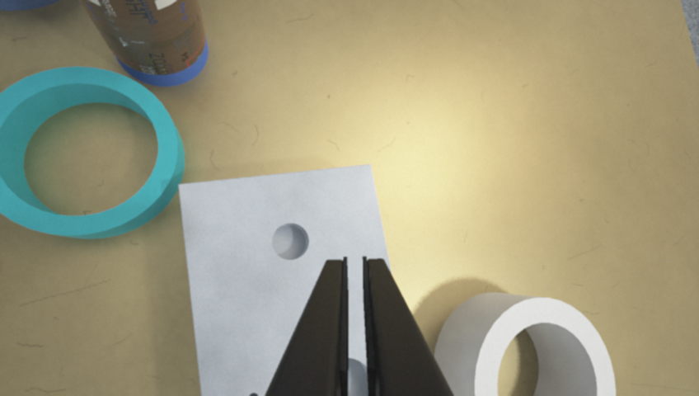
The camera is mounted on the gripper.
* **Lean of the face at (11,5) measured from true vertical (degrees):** 0
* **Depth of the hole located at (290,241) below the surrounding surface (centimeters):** 1.1
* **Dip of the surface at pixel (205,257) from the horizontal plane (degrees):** 0
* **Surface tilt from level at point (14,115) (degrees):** 89
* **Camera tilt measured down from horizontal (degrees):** 71
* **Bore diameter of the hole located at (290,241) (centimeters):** 2.1
